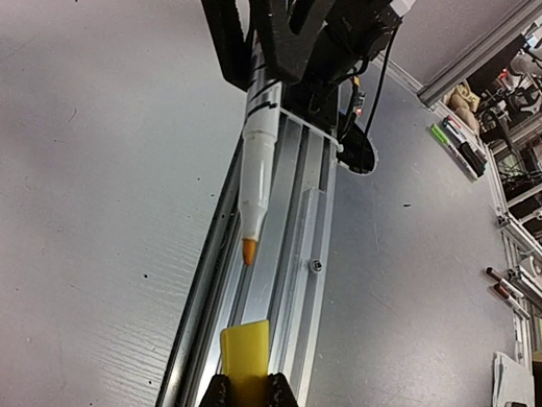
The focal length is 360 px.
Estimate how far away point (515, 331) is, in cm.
46.2
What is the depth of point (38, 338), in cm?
19.0
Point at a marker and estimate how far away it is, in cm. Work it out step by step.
Location: (264, 94)
Edge pixels: (245, 263), (267, 69)
Apparent size = sqrt((267 - 245)^2 + (263 - 69)^2) = 195 px
Physical size: about 5.6 cm
Distance = focal length * physical size / apparent size = 360 * 5.6 / 195 = 10.3 cm
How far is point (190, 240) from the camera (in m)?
0.277
